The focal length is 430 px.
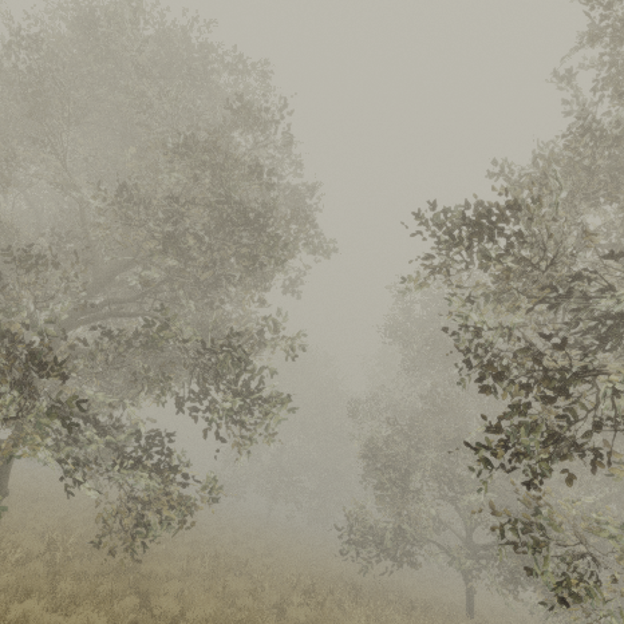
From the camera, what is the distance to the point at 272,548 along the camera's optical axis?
74.4 feet

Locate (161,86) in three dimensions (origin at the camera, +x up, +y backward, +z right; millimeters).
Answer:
(6413, -11463, -4281)

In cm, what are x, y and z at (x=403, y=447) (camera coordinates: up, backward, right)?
(-518, -1730, 349)

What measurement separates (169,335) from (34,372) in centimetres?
264

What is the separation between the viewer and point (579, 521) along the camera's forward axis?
17624mm

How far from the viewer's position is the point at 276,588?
45.0ft

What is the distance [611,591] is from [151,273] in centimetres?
970

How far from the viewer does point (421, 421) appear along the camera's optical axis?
804 inches

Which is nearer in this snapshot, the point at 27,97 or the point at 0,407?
the point at 0,407

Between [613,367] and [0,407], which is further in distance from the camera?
[0,407]

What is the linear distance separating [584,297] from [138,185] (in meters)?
9.05

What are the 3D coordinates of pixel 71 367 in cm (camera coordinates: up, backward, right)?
(-116, -910, -523)

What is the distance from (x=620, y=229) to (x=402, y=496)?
38.0 ft

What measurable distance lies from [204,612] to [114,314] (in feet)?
24.3

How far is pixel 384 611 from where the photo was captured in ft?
45.4

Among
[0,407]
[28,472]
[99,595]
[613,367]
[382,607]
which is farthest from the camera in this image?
[28,472]

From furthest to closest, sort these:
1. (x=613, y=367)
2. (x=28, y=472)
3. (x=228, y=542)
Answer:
(x=28, y=472), (x=228, y=542), (x=613, y=367)

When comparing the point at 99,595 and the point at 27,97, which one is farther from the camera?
the point at 27,97

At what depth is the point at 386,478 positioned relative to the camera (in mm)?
16310

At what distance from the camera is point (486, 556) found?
17.6 m

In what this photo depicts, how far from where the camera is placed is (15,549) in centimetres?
973

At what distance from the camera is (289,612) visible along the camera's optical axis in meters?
11.5
